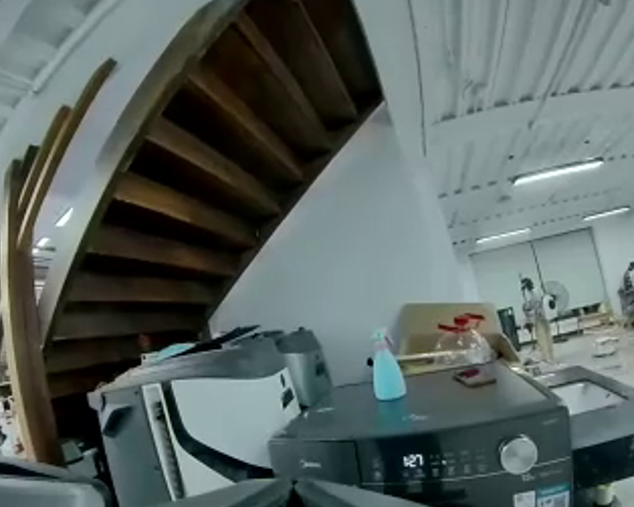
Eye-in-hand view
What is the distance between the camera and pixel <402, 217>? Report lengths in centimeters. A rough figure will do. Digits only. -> 211
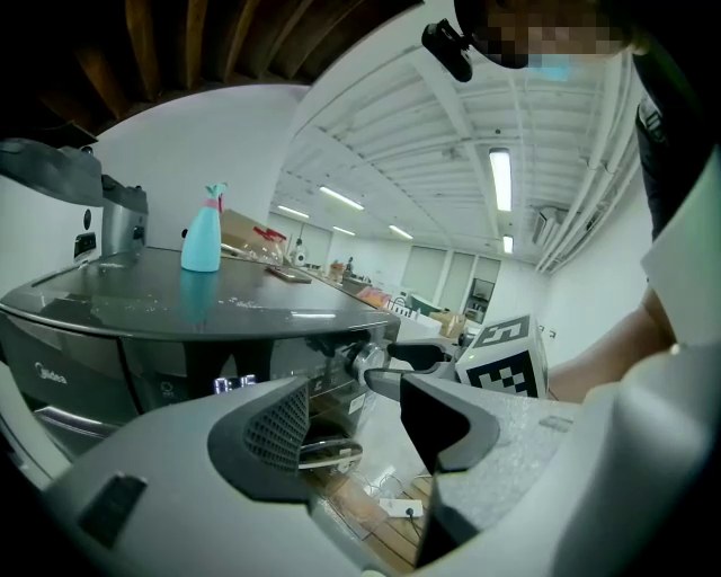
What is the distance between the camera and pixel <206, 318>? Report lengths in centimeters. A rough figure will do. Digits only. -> 13
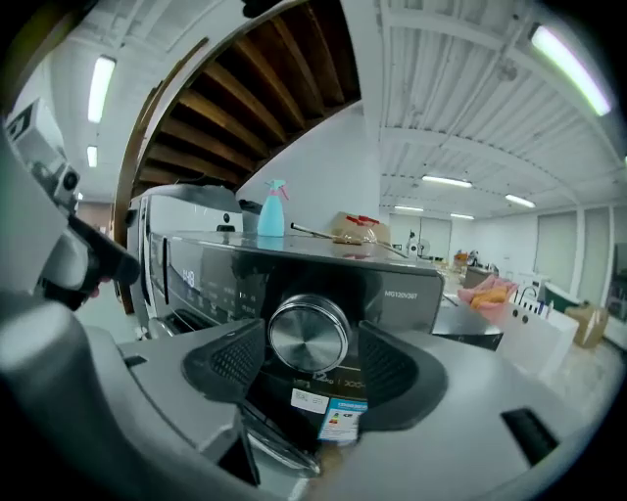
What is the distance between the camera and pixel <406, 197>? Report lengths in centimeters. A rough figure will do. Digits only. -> 467
